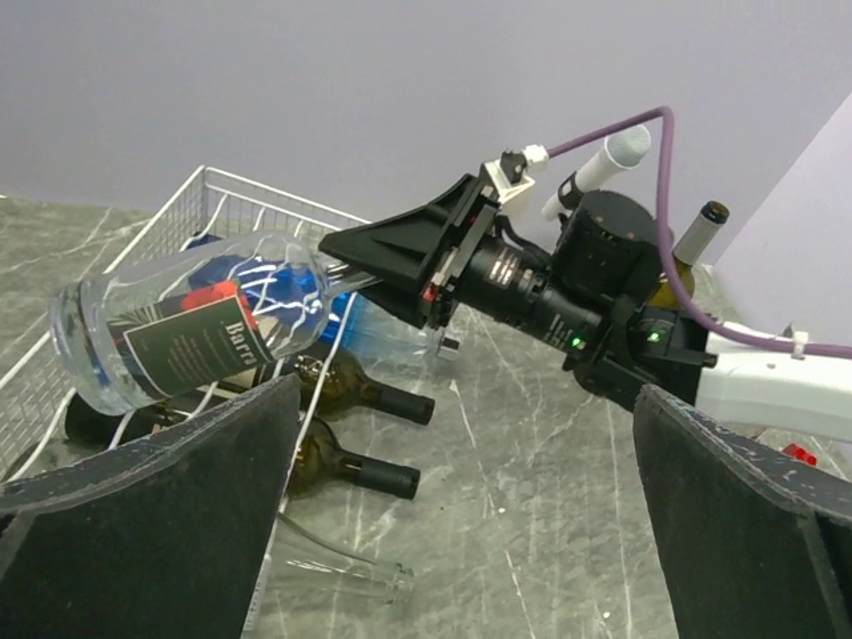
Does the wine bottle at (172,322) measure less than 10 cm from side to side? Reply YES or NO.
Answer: YES.
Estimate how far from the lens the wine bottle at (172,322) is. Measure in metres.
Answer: 0.332
